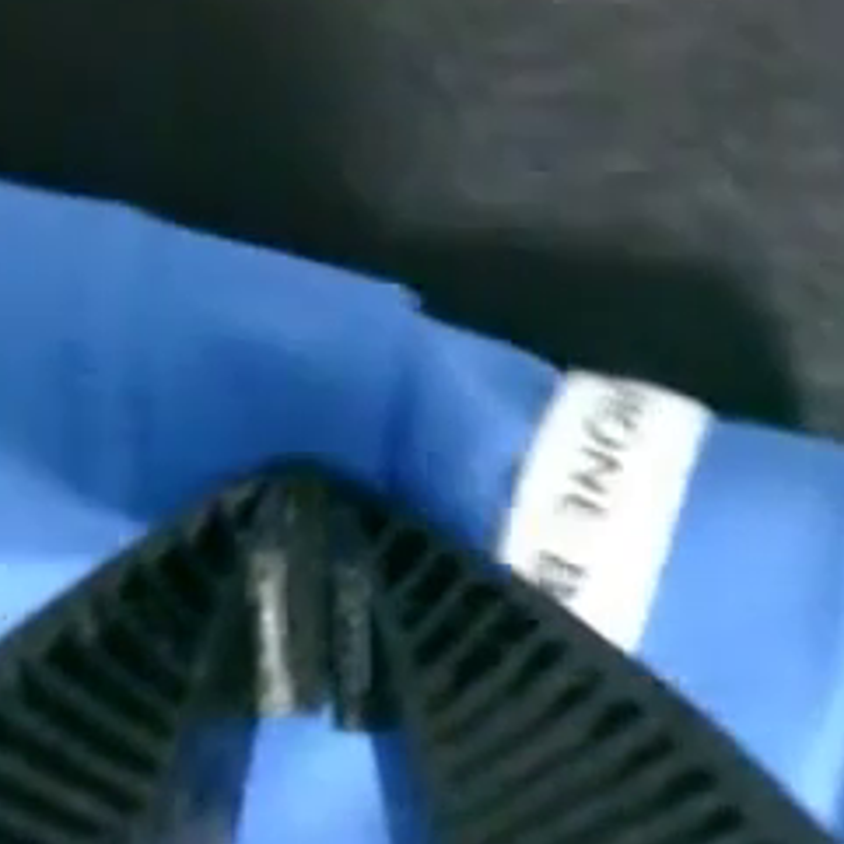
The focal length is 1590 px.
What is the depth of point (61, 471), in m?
0.131
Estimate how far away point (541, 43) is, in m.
0.136
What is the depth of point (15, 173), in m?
0.135
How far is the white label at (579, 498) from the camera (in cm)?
12.6
